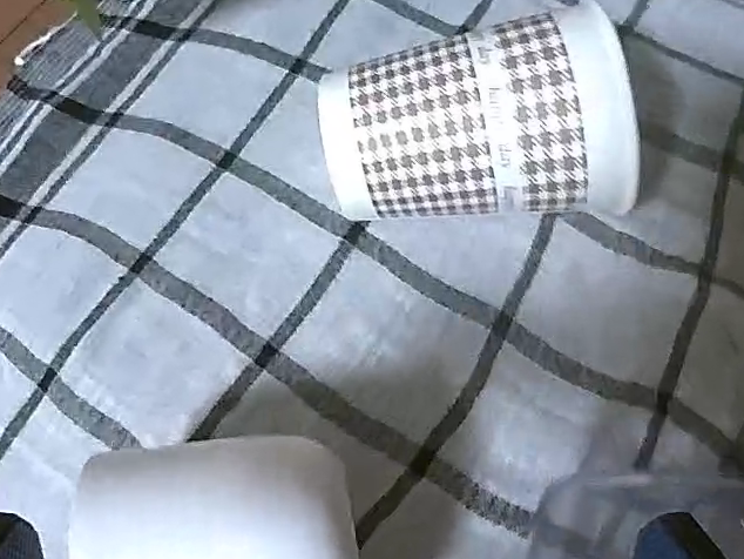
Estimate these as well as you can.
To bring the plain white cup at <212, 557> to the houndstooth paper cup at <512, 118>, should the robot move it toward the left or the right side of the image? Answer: right
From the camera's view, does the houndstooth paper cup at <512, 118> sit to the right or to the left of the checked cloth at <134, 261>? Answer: right
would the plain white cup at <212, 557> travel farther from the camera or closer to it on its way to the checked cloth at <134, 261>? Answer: farther
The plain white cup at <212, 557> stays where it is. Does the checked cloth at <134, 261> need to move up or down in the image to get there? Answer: down
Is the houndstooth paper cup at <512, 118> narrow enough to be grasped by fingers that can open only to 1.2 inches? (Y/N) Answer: N
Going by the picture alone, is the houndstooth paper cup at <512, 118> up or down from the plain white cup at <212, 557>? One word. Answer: up
